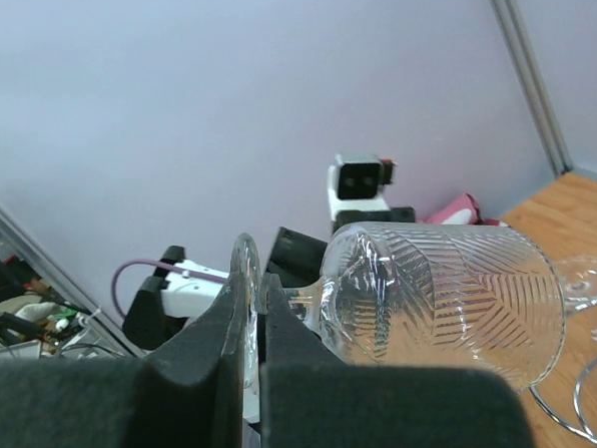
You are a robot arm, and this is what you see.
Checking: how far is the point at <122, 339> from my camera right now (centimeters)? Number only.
91.0
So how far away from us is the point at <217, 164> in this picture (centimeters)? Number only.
84.6
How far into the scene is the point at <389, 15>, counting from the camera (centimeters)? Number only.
81.6
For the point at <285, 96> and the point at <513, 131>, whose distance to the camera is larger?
point at <513, 131>
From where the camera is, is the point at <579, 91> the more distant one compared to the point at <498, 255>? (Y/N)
Y
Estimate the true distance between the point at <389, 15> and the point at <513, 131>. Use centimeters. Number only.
37.8
